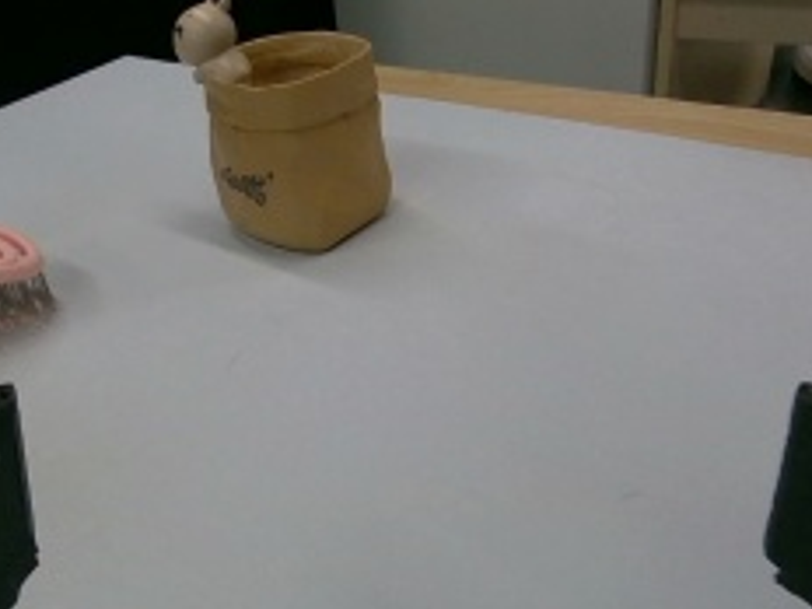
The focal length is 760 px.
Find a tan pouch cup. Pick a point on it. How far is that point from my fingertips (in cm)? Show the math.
Where the fingertips would meet: at (387, 403), depth ≈ 11.2 cm
Tan pouch cup: at (299, 138), depth ≈ 31.0 cm
Ahead = object depth − fingertip depth = 31.0 − 11.2 = 19.8 cm
Right of the fingertips ≈ -2.0 cm
Down from the fingertips ≈ -9.6 cm
Distance = √(ahead² + right² + down²) = √(19.8² + (-2.0)² + (-9.6)²) = 22.1 cm
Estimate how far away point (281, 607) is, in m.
0.199
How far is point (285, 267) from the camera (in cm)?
33.9
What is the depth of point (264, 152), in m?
0.316
